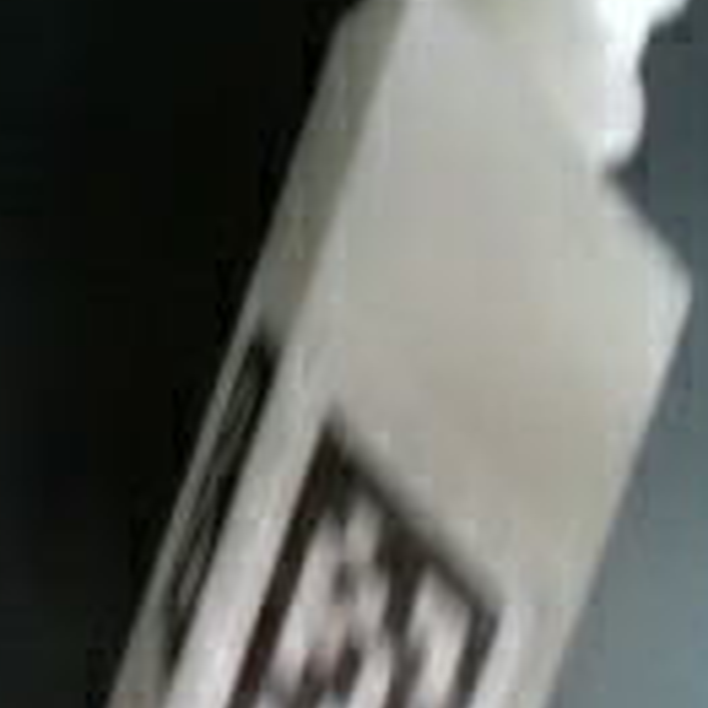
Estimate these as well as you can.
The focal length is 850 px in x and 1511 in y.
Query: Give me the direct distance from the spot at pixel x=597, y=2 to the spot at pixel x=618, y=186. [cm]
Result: 3.2
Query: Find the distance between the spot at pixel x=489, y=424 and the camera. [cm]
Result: 7.5
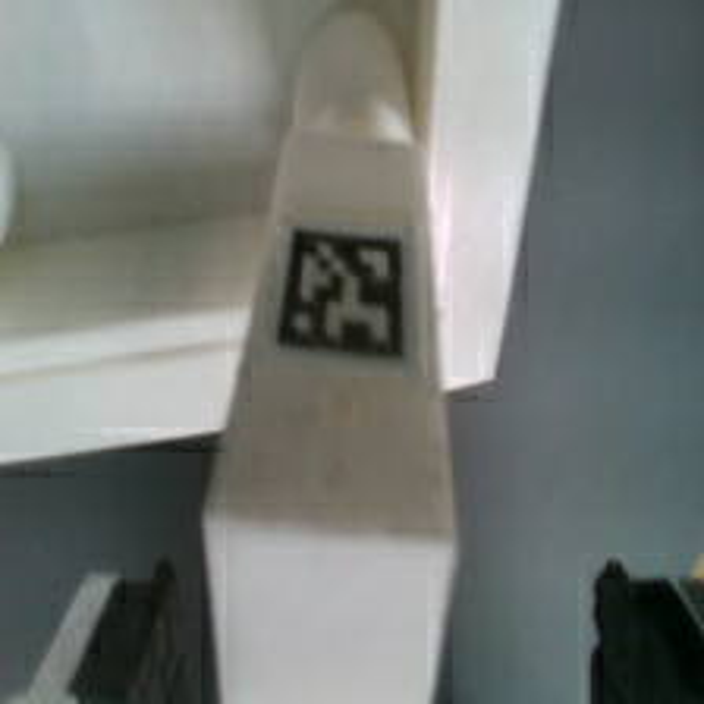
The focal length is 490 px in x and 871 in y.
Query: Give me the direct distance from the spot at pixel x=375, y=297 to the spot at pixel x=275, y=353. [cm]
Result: 2.0
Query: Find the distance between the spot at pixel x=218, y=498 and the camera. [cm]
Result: 6.9
